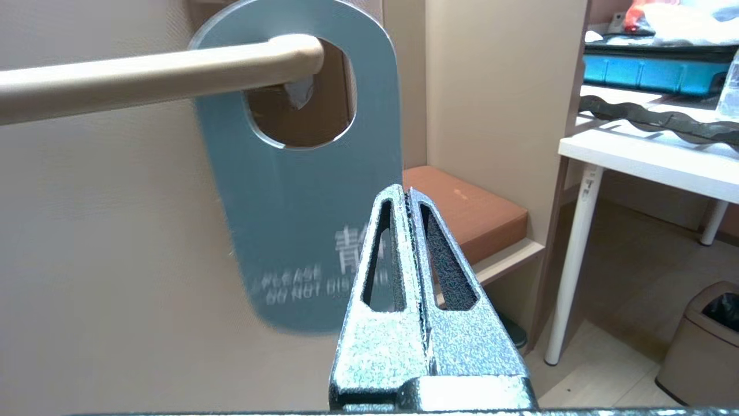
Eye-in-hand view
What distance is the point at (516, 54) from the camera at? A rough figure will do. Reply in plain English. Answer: Around 0.87 m.
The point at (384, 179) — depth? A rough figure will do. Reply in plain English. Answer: It's about 0.20 m away.
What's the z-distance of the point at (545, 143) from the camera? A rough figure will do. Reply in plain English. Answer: Its depth is about 0.89 m.
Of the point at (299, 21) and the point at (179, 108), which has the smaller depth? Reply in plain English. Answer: It's the point at (299, 21).
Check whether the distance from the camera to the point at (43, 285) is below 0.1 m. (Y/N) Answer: N
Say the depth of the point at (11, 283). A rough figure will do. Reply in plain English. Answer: Roughly 0.19 m from the viewpoint.
